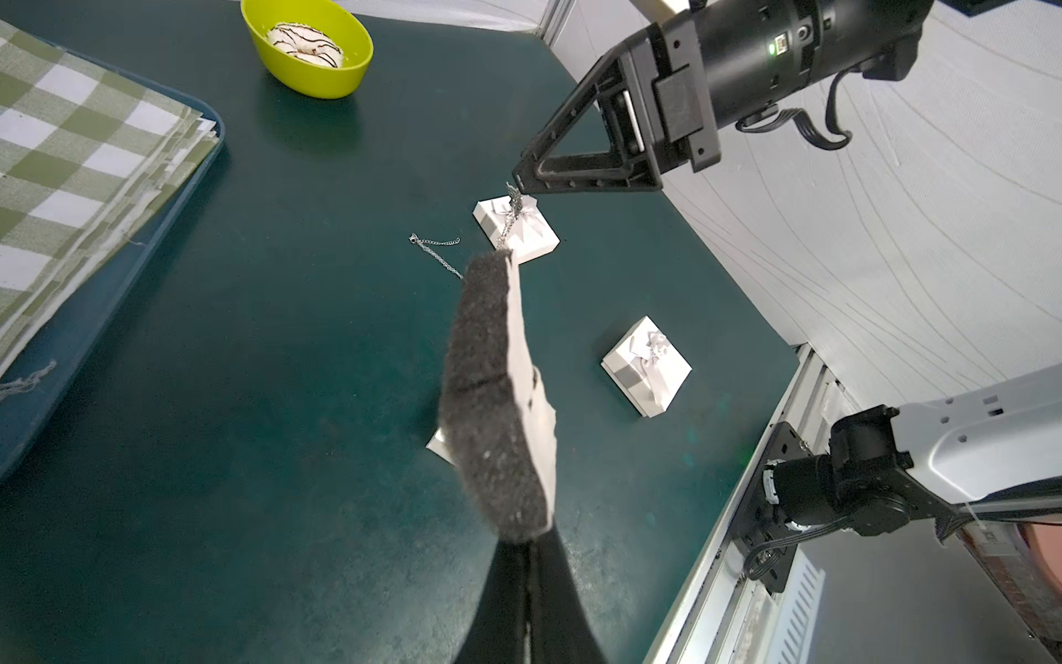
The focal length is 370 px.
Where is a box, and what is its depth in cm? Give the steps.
Location: (647, 367)
Endpoints: (622, 391), (673, 347)
Apparent size = √((673 − 622)² + (391 − 347)²) = 67 px
Physical size ≈ 7.5 cm
Distance from the camera = focal length × physical size ÷ apparent size = 370 × 7.5 ÷ 67 = 41.4 cm
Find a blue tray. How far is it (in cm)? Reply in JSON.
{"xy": [86, 319], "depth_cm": 22.8}
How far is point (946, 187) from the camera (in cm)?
46.2
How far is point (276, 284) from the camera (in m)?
0.295
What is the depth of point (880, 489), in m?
0.329
